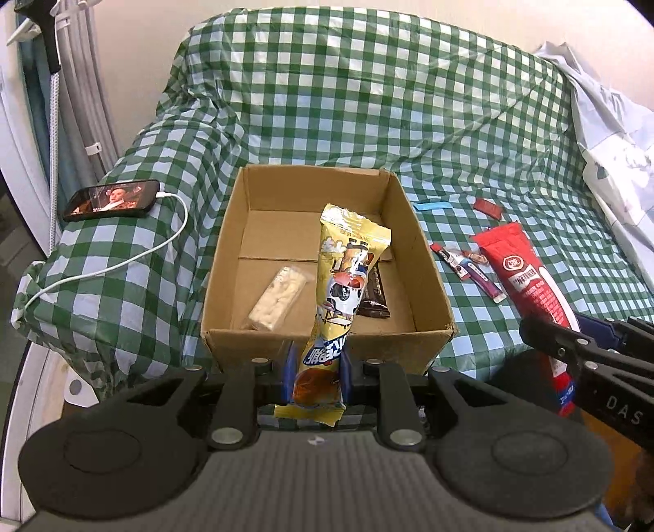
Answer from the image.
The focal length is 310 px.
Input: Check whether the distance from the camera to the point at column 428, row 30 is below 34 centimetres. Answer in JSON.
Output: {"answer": false}
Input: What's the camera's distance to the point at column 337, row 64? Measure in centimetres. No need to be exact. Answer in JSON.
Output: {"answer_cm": 64}
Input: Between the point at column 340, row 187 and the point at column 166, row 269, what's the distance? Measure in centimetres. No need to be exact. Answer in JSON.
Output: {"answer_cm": 34}
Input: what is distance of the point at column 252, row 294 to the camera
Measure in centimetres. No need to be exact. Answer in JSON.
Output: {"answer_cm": 45}
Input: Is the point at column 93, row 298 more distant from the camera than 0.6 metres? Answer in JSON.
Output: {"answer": false}
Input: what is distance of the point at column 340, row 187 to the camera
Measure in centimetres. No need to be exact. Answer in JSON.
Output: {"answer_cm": 55}
